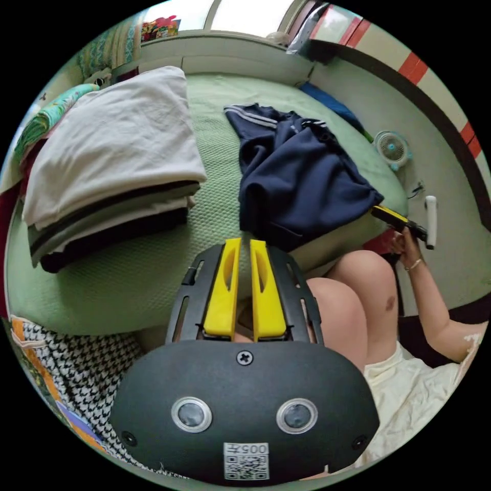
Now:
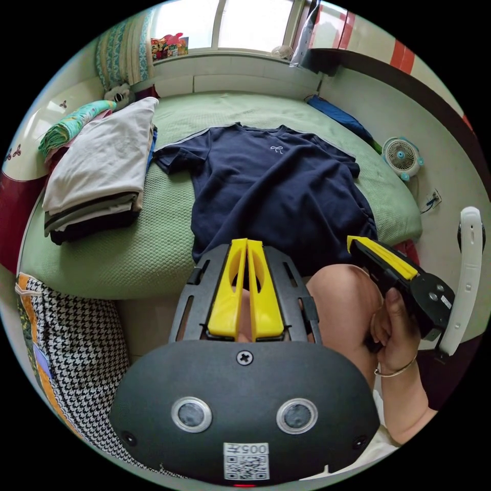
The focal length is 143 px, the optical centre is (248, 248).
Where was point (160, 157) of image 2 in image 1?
hidden
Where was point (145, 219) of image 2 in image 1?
[199, 218]
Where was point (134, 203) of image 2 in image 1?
[189, 200]
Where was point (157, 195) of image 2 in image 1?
[206, 186]
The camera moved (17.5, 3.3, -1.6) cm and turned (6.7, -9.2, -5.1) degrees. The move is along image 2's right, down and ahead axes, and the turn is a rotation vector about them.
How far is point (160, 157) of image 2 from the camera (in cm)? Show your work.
In image 1: hidden, so can't triangulate
Depth by eye ≈ 29.3 cm
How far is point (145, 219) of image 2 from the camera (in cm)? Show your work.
In image 1: (199, 218)
Lens distortion: too large to triangulate
Depth by eye ≈ 24.9 cm
